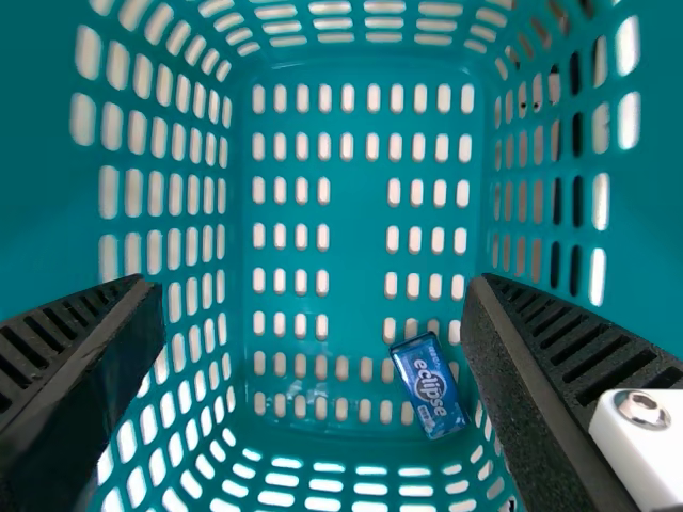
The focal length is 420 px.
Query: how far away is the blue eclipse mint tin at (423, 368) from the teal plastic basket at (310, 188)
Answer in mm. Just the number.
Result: 169
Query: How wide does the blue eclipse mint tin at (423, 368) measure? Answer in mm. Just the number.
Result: 37
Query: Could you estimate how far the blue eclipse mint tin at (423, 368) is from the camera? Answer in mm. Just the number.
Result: 324
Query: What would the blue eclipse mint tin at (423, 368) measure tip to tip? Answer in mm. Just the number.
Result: 79
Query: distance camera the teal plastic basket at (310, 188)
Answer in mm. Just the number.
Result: 339
